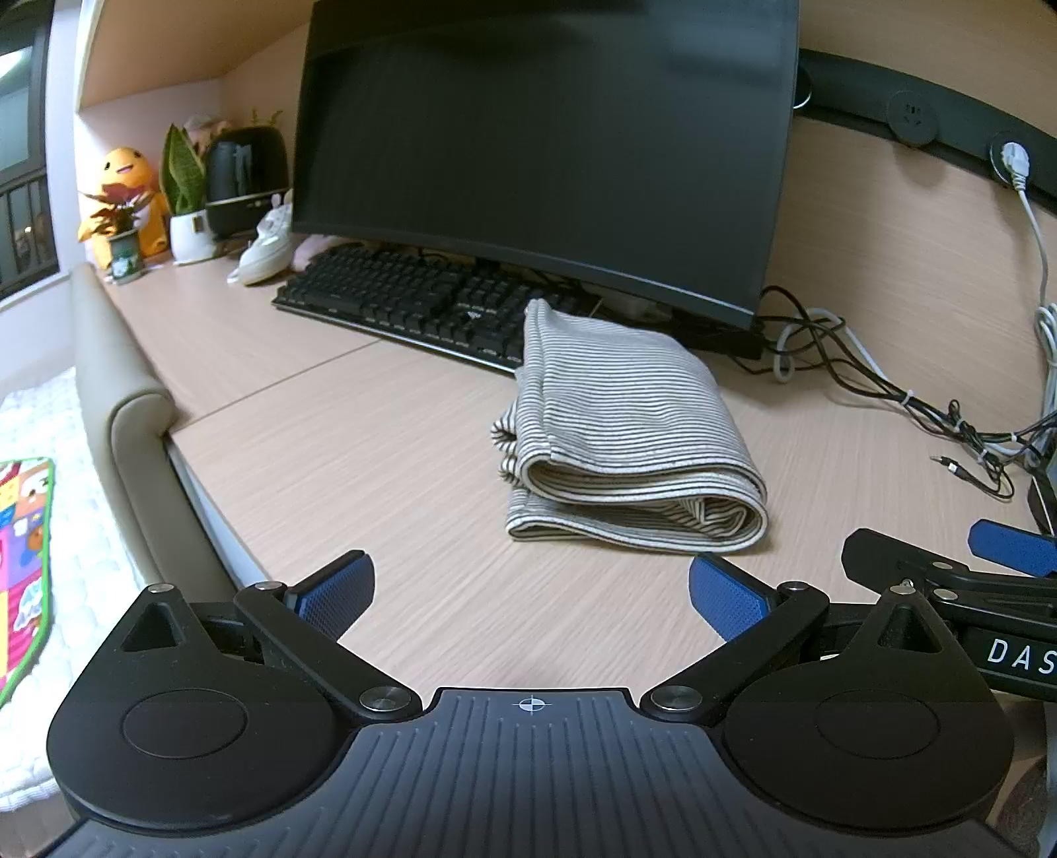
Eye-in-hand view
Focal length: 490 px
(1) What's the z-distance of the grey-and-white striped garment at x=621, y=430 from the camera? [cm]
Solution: 27.9
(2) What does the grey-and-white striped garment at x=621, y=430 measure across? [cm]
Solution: 14.7
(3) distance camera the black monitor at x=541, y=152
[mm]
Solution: 408
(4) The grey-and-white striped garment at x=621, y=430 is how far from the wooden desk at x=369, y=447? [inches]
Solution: 7.4
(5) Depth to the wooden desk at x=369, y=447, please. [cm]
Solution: 35.3
